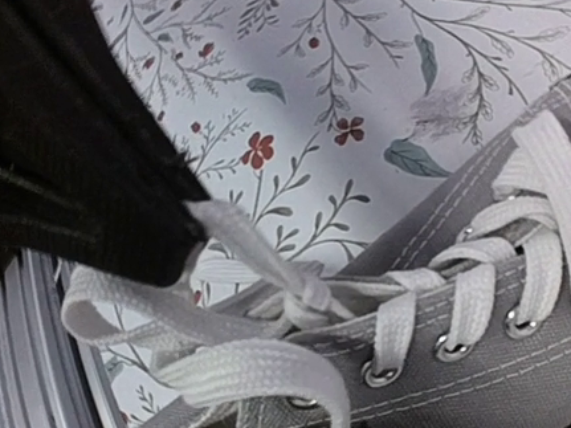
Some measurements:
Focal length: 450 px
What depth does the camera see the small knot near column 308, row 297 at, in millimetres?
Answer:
79 millimetres.
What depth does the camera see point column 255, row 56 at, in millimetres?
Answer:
240 millimetres.
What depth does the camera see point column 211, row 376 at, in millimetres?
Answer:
76 millimetres.
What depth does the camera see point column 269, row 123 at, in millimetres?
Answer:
214 millimetres.
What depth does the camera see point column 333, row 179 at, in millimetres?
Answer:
184 millimetres.
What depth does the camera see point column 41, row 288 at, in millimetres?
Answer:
274 millimetres.
